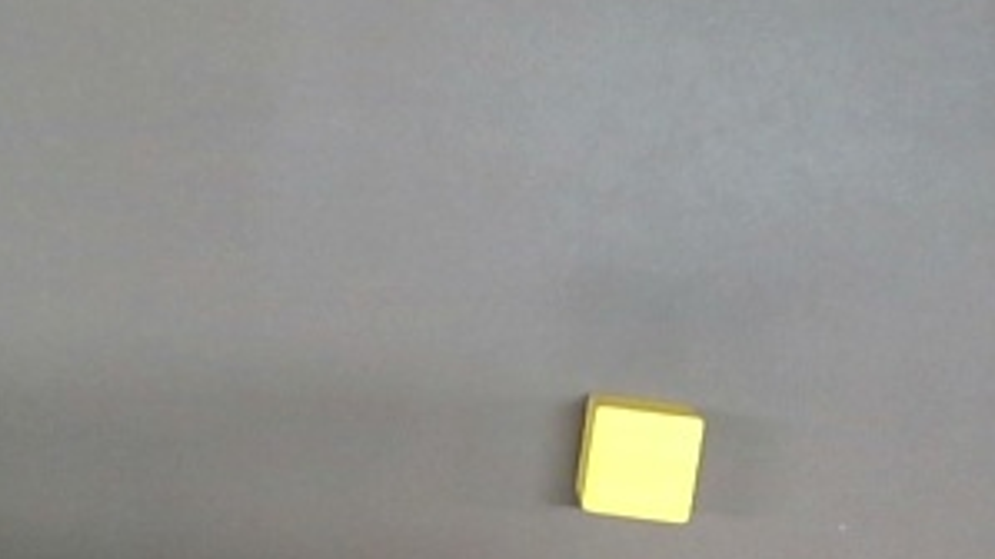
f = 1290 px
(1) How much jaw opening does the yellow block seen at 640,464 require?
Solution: 2.0 inches
